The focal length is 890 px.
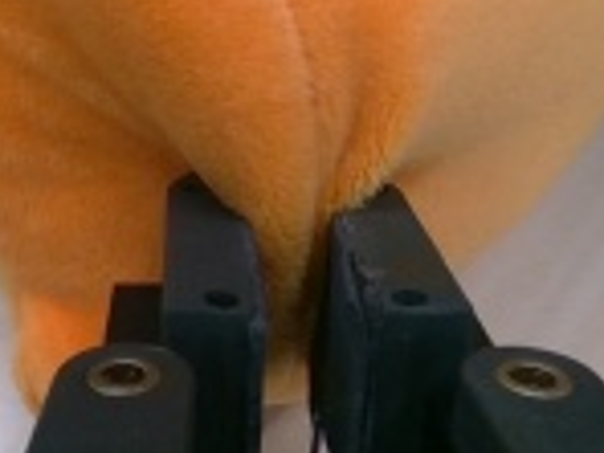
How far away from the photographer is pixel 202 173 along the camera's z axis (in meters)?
0.095

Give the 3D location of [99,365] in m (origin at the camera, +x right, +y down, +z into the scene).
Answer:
(-0.017, 0.011, 0.072)

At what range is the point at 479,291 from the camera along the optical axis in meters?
0.164

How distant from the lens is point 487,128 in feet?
0.365

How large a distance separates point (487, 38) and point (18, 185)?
0.058m

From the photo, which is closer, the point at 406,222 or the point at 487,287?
the point at 406,222

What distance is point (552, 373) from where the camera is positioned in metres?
0.075

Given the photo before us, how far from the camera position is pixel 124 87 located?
0.090 metres

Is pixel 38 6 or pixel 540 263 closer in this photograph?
pixel 38 6

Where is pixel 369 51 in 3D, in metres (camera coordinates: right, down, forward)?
(0.006, -0.017, 0.089)

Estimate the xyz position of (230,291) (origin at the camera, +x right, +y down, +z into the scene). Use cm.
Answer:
(-0.7, 0.6, 8.1)

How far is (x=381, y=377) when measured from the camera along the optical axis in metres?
0.080

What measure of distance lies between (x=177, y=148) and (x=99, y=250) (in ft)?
0.080

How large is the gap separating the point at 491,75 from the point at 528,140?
1.00 inches

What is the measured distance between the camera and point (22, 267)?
0.120 metres

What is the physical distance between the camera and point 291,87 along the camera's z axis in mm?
86

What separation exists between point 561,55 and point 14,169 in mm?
67

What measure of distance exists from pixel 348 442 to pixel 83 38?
47 mm

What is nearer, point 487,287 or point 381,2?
point 381,2

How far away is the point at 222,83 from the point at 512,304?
0.094 metres

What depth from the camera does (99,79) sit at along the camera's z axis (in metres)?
0.092
